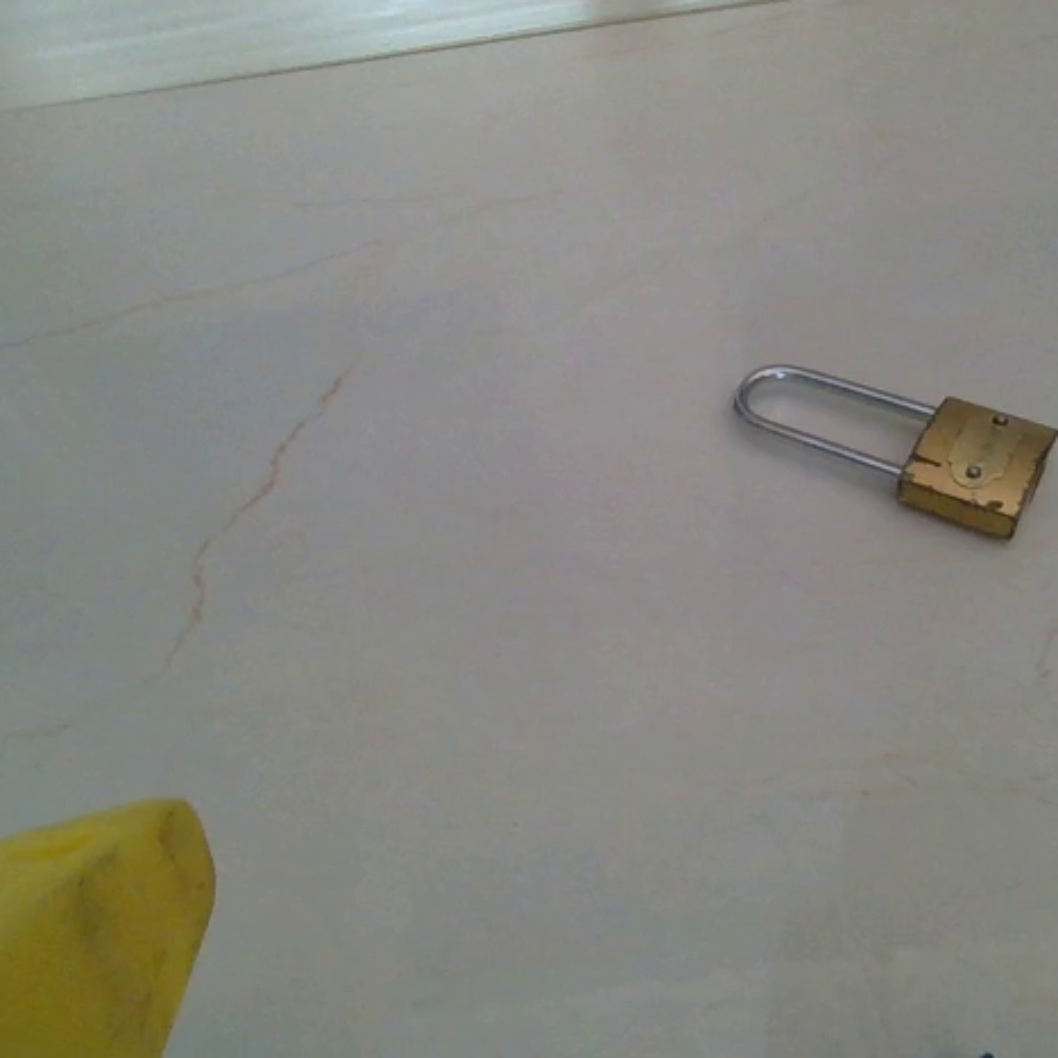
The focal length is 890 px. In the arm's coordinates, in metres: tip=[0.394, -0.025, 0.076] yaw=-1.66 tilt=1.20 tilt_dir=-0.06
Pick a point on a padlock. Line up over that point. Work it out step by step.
Padlock: at (909, 442)
Spot straight below the gripper: (686, 1005)
Gap right in the picture: about 0.058 m
Gap up in the picture: about 0.119 m
Picture right, in the arm's axes = (cos(yaw), sin(yaw)) = (cos(-1.66), sin(-1.66)) = (-0.089, -0.996)
Picture up, in the arm's axes = (-sin(yaw), cos(yaw)) = (0.996, -0.089)
Move = gap right * picture right + gap up * picture up = 0.058 * (-0.089, -0.996) + 0.119 * (0.996, -0.089) = (0.113, -0.068) m
Target = tip + move = (0.394, -0.025) + (0.113, -0.068) = (0.507, -0.093) m
Distance to move = sqrt(0.113^2 + (-0.068)^2) = 0.132 m
Already lined up (within 0.02 m)? 0.132 >= 0.02, so no
